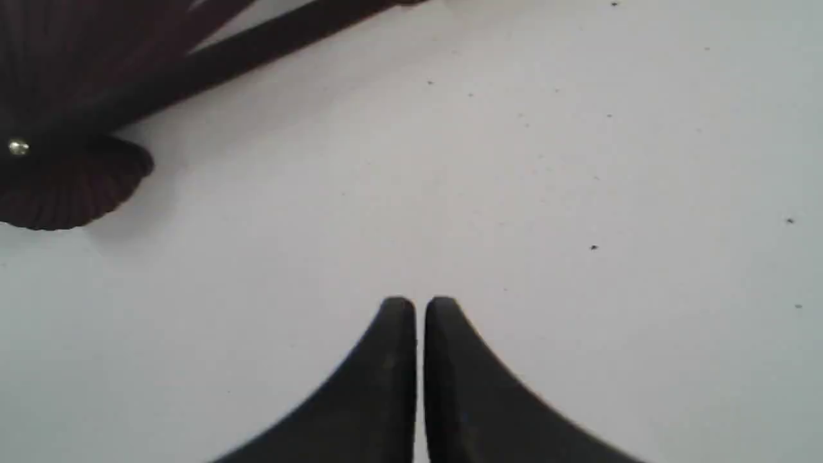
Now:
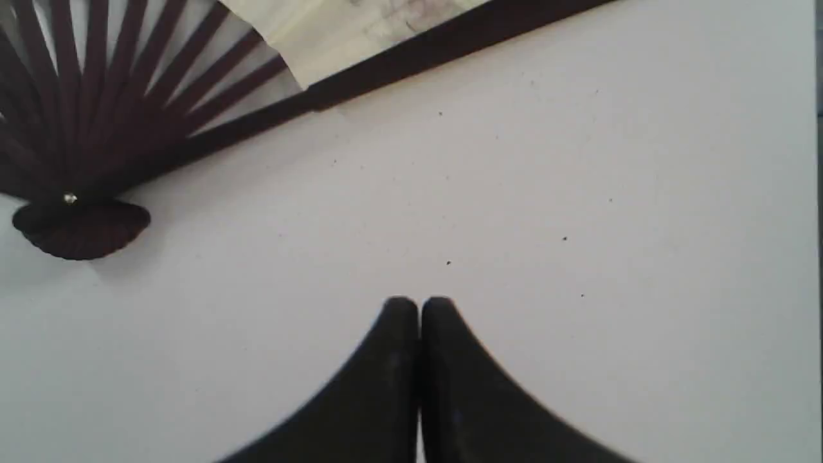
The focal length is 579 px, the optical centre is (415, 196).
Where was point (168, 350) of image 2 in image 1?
[193, 344]
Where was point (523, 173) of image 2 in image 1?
[741, 116]
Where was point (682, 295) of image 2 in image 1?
out of view
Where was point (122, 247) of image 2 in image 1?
[112, 209]
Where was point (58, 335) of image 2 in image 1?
[46, 315]
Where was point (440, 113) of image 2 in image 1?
[613, 5]
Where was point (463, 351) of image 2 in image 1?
on the gripper
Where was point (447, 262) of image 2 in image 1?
[595, 250]
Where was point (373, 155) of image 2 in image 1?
[494, 76]
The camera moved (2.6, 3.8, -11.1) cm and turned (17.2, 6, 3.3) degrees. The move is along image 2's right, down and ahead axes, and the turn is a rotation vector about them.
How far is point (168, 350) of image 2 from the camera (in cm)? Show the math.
In image 1: (193, 344)
Lens distortion: small
Corrected for the turn = (193, 344) rotated by (-17.2, -6, -3.3) degrees = (97, 584)
Parallax in y = 584 - 350 = 234 px
Pixels from centre = 584 - 196 = 388 px
Depth = (focal length × move down - pixels from centre × move ahead) / parallax = (579 × 3.8 - 388 × (-11.1)) / 234 = (2200.2 - (-4306.8)) / 234 = 6507 / 234 = 27.8 cm
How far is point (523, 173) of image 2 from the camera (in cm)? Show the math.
In image 1: (741, 116)
Lens distortion: small
Corrected for the turn = (741, 116) rotated by (-17.2, -6, -3.3) degrees = (665, 275)
Parallax in x = 665 - 523 = 142 px
Pixels from centre = 665 - 415 = 250 px
Depth = (focal length × move right - pixels from centre × move ahead) / parallax = (579 × 2.6 - 250 × (-11.1)) / 142 = (1505.4 - (-2775)) / 142 = 4280.4 / 142 = 30.1 cm
